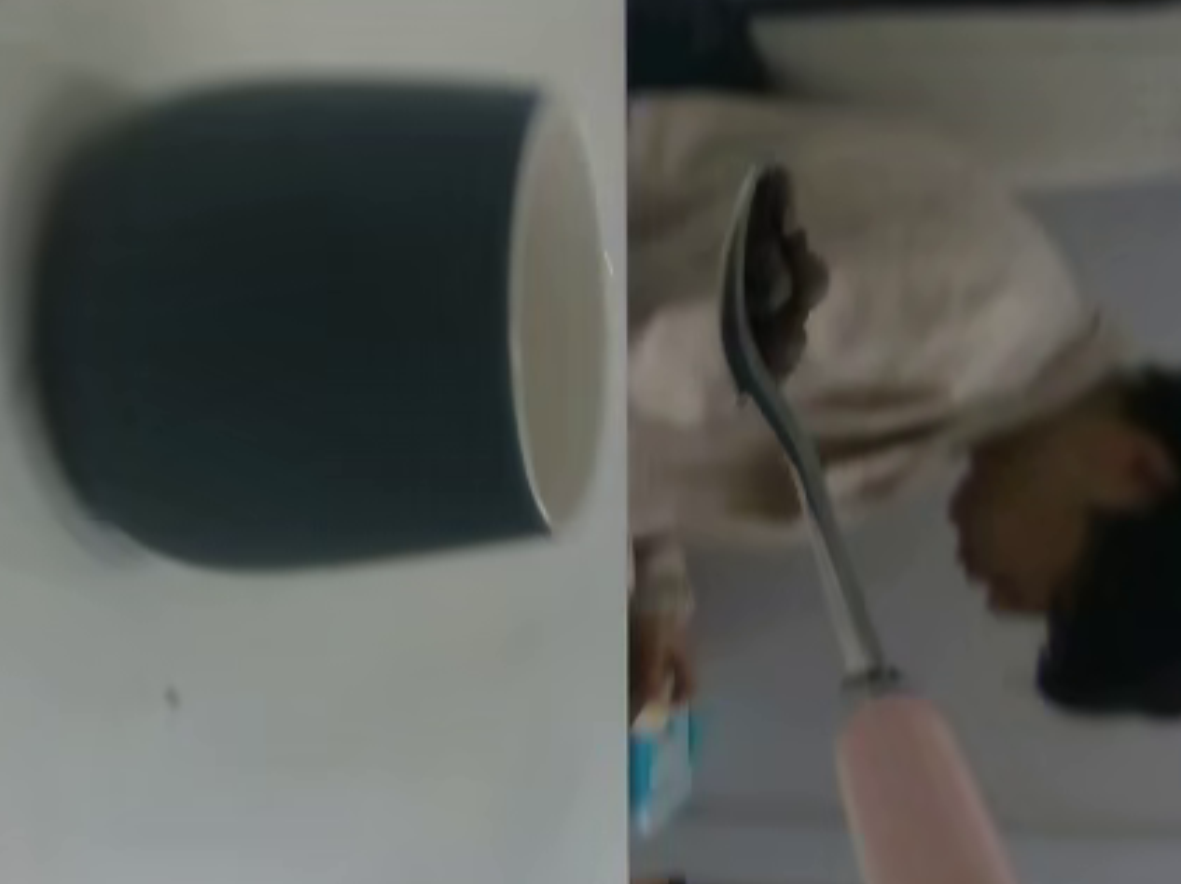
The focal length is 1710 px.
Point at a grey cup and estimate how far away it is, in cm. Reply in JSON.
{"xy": [272, 320], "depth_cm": 28.3}
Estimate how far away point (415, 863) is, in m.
0.524
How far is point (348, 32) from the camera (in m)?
0.451
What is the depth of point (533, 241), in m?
0.293
